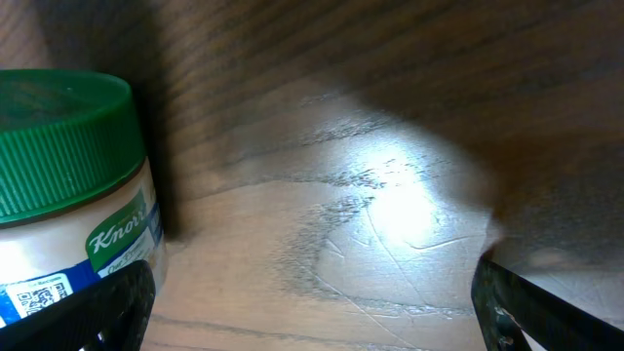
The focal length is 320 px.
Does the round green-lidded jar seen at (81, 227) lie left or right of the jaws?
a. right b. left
b.
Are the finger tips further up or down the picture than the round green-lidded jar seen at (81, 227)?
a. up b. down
b.
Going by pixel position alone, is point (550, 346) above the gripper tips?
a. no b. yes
a.
